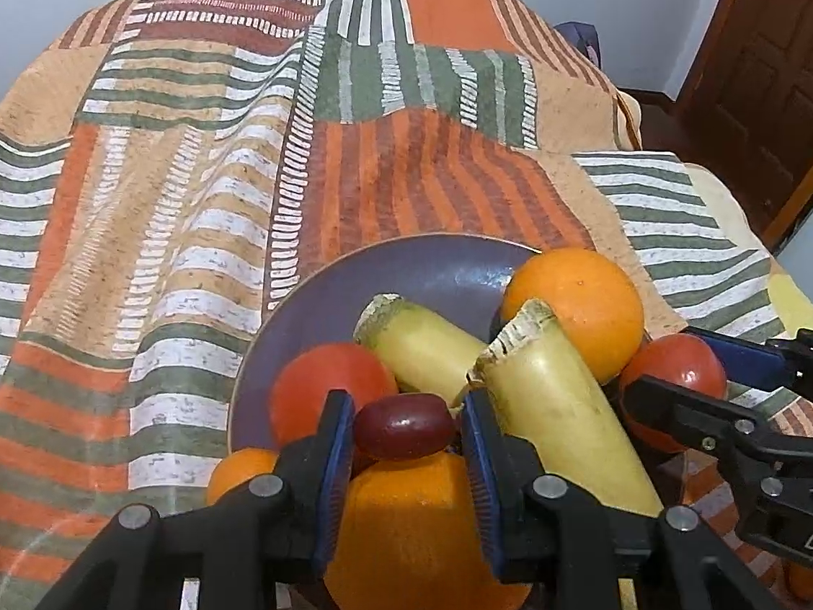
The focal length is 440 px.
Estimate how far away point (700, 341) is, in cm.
14.9
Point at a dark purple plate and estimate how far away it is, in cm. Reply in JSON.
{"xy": [447, 272], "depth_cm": 21.3}
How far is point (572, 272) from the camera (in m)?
0.173
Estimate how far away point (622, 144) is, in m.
0.442
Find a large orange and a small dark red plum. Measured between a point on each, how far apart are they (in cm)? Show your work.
Large orange: at (418, 554), depth ≈ 10.0 cm
Small dark red plum: at (403, 425), depth ≈ 11.0 cm
Gap across the image ≈ 3.4 cm
Depth gap = 11.0 - 10.0 = 1.0 cm
Straight-line distance = √(gap across the image² + depth gap²) = √(3.4² + 1.0²) = 3.5 cm
